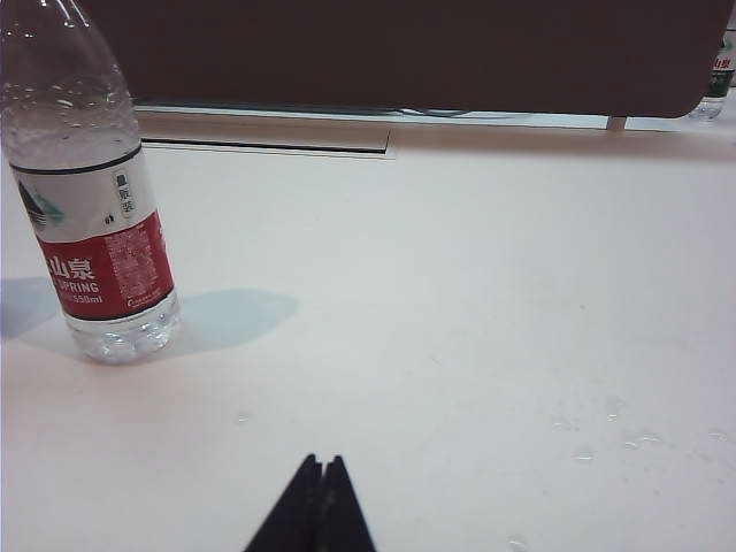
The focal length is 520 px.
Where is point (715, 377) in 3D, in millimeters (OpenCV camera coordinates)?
(209, 63, 321)

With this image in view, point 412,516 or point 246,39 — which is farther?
point 246,39

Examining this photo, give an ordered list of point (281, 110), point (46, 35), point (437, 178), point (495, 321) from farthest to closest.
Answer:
point (281, 110), point (437, 178), point (495, 321), point (46, 35)

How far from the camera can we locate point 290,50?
71.9cm

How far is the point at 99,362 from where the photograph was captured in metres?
0.325

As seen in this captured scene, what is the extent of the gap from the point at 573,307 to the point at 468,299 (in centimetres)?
7.5

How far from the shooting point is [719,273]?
42.3 cm

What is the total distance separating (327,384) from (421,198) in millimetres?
282

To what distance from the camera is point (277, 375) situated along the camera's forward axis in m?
0.318

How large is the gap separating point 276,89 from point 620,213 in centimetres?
49.6

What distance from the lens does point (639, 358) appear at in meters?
0.335

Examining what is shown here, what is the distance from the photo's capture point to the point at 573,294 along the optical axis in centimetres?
39.4

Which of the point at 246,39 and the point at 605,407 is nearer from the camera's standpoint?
the point at 605,407

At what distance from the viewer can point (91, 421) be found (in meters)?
0.287

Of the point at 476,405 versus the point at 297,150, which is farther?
the point at 297,150

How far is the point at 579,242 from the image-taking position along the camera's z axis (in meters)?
0.465

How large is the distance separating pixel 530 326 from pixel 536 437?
99 millimetres

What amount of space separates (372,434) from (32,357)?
0.222 m

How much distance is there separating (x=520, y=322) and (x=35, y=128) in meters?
0.303

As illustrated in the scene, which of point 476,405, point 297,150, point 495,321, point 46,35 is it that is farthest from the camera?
point 297,150

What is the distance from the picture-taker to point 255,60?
73.2cm

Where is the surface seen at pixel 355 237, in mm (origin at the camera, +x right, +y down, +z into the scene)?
(-17, -33, 467)

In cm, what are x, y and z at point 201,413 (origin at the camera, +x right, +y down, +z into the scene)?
(-9.6, 7.7, 29.2)
